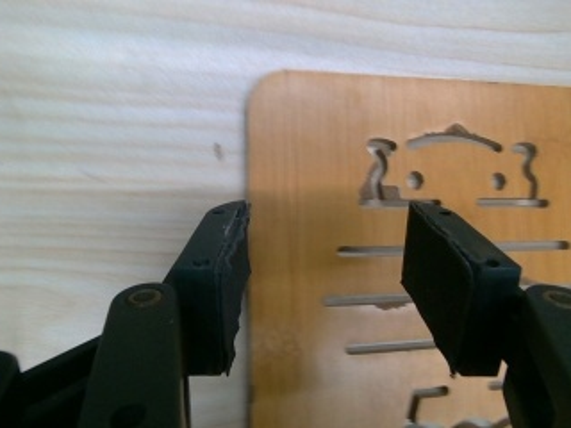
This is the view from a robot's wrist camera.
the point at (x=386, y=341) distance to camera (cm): 12.4
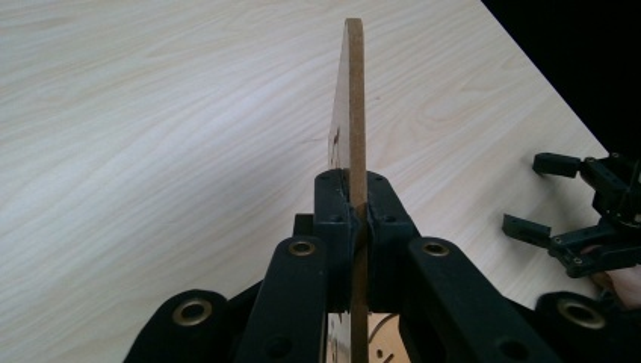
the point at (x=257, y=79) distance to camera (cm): 30.1
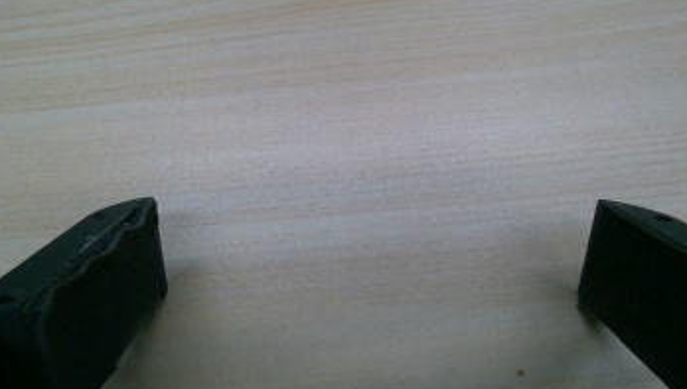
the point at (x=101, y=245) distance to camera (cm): 6.7
